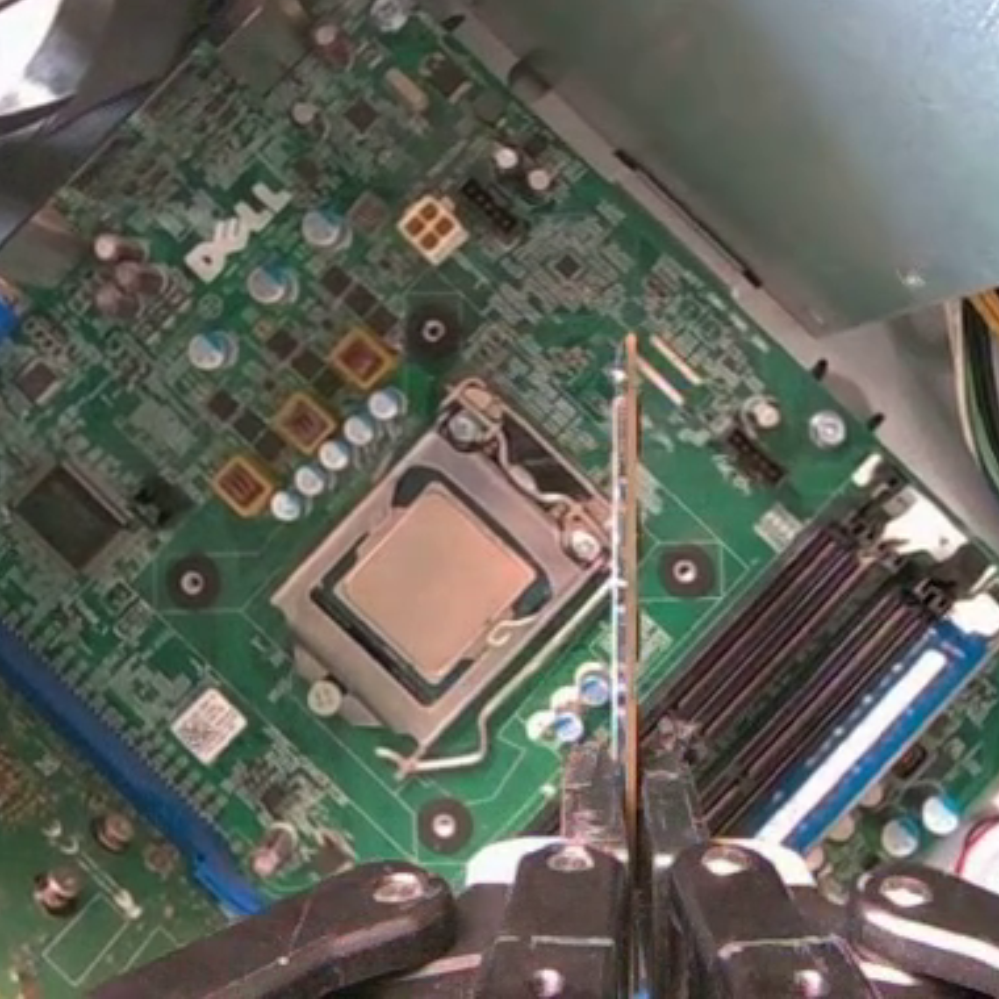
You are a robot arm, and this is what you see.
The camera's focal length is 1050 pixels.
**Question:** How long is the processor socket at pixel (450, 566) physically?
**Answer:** I make the processor socket at pixel (450, 566) about 6.6 cm.

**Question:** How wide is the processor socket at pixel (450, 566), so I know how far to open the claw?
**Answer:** Around 4.6 cm, I'd say.

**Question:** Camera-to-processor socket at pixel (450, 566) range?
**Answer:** The camera is 21.9 cm from the processor socket at pixel (450, 566).

